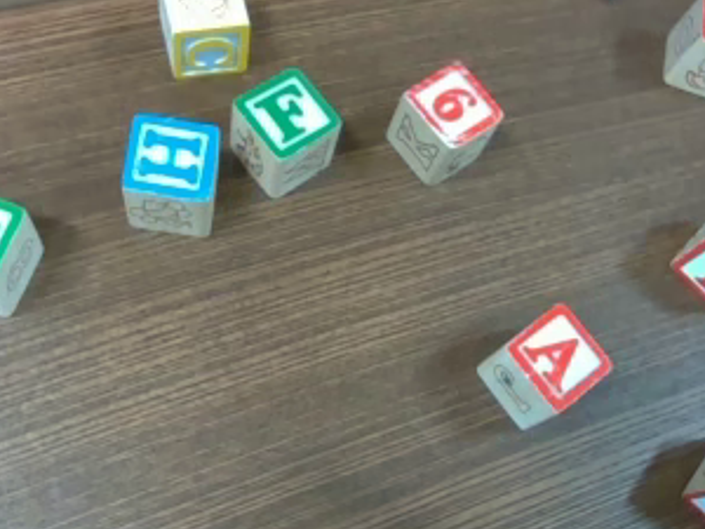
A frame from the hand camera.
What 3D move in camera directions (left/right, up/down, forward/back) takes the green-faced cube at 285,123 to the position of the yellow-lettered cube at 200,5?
Left 0.033 m; up 0.048 m; forward 0.011 m
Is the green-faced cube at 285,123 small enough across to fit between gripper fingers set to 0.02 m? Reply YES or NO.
NO
